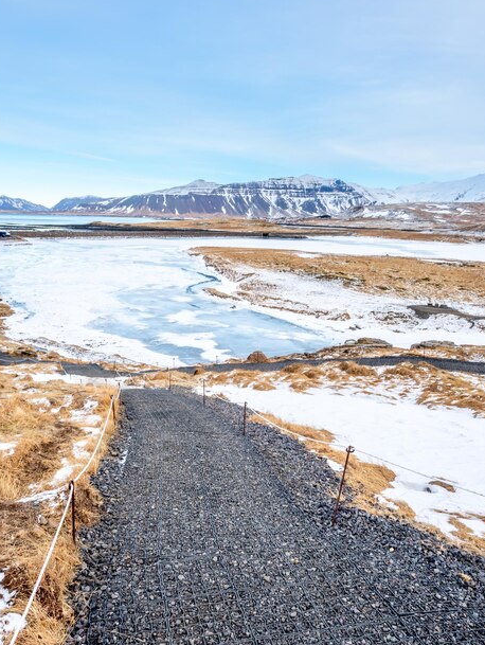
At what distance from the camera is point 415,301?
41227 millimetres

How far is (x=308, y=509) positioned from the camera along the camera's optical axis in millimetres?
7831

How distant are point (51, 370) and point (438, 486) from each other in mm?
18790

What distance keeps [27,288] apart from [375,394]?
43.1 m

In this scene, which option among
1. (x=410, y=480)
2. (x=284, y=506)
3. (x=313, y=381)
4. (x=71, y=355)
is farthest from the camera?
(x=71, y=355)

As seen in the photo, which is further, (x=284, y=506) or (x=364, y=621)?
(x=284, y=506)

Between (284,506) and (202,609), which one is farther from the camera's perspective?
(284,506)

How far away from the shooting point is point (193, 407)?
577 inches

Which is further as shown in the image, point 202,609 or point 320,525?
point 320,525

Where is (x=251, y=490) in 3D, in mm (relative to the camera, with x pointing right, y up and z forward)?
(195, -3666, 8346)

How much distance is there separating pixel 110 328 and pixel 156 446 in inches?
946

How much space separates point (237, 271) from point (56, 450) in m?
50.0

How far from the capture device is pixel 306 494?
8.45m

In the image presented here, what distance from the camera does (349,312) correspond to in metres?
37.9

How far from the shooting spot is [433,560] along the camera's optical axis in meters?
6.55

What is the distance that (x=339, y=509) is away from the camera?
313 inches

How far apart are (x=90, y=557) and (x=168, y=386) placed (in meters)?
13.3

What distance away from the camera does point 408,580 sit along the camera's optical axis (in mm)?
5961

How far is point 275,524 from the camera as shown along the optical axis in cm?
718

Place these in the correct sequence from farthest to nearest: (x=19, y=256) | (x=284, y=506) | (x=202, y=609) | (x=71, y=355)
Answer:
(x=19, y=256), (x=71, y=355), (x=284, y=506), (x=202, y=609)

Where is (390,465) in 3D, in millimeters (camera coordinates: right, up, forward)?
(4284, -4147, 11127)

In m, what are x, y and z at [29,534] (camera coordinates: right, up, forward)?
(-3.20, -3.17, 5.74)

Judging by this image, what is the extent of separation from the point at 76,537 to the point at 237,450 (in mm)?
5135
